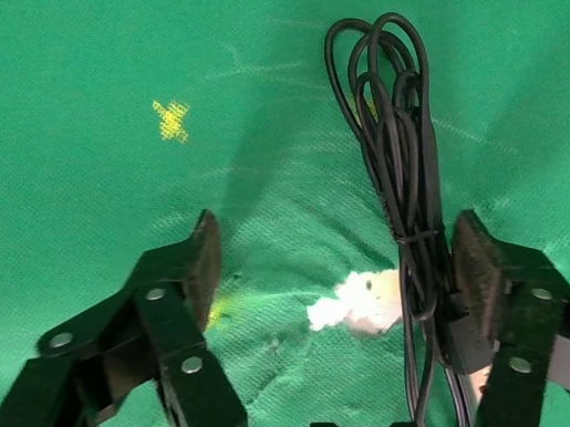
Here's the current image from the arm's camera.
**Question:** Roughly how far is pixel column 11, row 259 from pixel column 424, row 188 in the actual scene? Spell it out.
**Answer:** fourteen centimetres

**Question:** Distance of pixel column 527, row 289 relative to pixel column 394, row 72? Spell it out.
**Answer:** eight centimetres

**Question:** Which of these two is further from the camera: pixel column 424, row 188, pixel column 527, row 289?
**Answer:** pixel column 424, row 188

